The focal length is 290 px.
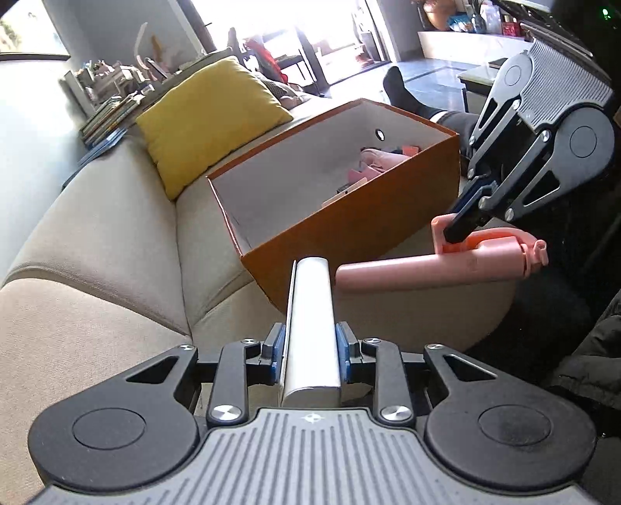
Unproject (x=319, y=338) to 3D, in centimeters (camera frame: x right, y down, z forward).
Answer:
(0.4, 3.3, 12.3)

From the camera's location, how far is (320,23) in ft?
7.418

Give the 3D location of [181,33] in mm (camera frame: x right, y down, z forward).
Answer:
(-981, -1744, 1529)

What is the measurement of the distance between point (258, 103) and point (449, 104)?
130.5 centimetres

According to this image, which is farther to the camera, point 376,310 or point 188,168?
point 188,168

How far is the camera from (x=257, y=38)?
1.451m

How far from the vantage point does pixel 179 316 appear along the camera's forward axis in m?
0.464

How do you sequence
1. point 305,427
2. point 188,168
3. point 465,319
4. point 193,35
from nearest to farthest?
point 305,427
point 465,319
point 188,168
point 193,35

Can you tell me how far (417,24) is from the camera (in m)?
1.897

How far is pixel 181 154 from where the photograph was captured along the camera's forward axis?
2.610 ft

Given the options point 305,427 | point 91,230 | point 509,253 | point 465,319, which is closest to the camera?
point 305,427

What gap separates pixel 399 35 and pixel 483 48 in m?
0.877

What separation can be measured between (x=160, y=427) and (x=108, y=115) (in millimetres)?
1345

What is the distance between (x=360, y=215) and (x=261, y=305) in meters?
0.189

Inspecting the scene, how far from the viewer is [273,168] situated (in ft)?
1.520

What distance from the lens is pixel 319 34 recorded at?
7.693 feet

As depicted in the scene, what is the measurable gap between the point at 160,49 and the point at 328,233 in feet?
7.559

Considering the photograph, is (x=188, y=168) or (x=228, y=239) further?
(x=188, y=168)

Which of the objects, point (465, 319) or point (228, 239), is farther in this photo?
point (228, 239)

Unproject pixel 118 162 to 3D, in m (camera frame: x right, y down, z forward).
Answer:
(-0.553, -0.291, 0.672)

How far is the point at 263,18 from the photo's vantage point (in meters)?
1.767

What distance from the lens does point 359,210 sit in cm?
30.3

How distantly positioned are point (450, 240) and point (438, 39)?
8.968 ft
